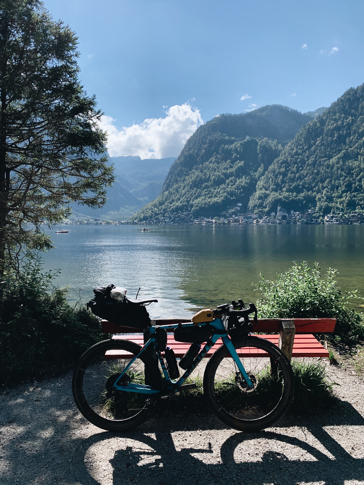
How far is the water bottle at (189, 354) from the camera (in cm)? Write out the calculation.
Endpoints: (199, 343), (181, 368)
Physical size ≈ 32.5 cm
Apparent size = √((199 - 181)² + (368 - 343)²) = 31 px
Focal length ≈ 310 px
Distance = focal length · physical size / apparent size = 310 · 32.5 / 31 = 325.0 cm
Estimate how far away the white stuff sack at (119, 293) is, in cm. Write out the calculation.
Endpoints: (110, 293), (126, 293)
Physical size ≈ 17.1 cm
Apparent size = 126 - 110 = 16 px
Distance = focal length · physical size / apparent size = 310 · 17.1 / 16 = 331.3 cm
